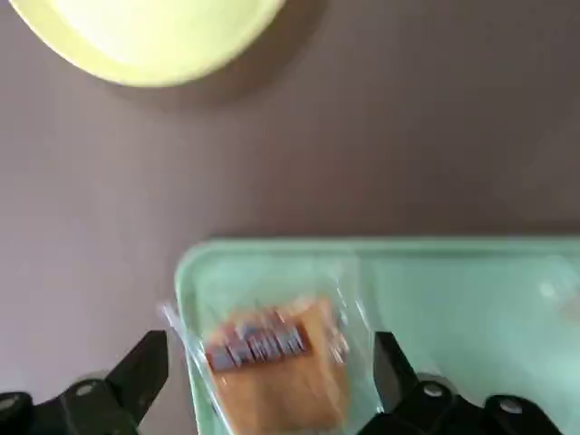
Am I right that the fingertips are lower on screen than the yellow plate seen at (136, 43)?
yes

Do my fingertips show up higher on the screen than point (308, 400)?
yes

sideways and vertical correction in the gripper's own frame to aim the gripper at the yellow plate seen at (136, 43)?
8.5 centimetres to the left; 14.9 centimetres up

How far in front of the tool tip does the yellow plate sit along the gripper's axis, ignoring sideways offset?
6.8 centimetres

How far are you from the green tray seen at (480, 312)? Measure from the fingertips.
14.1 centimetres

